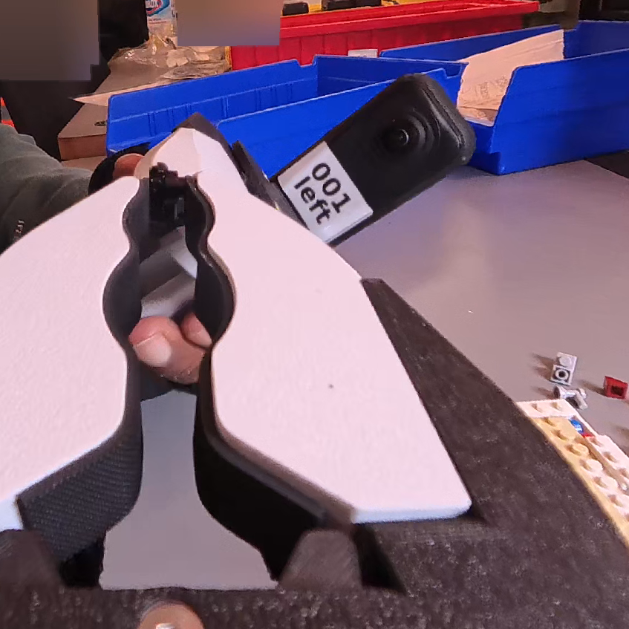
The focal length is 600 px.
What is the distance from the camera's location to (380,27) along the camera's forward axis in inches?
31.92

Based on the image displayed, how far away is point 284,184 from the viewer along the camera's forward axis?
284 millimetres

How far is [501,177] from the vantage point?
23.77 inches

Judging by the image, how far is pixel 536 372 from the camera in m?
0.339

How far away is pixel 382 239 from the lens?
1.594 feet

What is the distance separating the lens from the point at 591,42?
0.792 metres

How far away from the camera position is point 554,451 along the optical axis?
0.082 m

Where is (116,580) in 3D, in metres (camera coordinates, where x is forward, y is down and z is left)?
(0.223, 0.095, 0.074)

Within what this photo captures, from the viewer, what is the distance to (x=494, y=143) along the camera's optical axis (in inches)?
22.78

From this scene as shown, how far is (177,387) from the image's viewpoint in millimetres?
316
